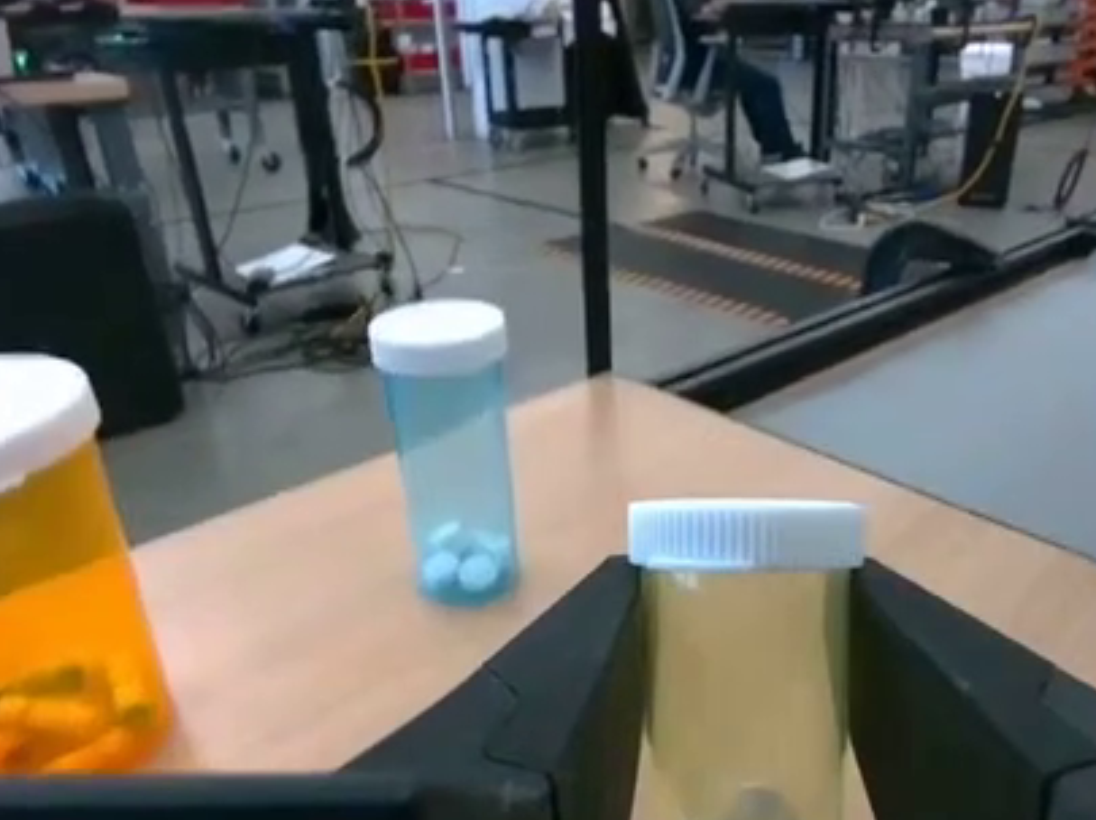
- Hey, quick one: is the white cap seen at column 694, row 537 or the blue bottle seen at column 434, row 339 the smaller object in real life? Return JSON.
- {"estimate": "white cap"}
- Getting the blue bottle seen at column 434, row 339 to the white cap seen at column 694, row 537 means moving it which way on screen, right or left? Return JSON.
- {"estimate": "right"}
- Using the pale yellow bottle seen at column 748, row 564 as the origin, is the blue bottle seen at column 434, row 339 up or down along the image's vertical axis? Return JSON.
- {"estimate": "up"}
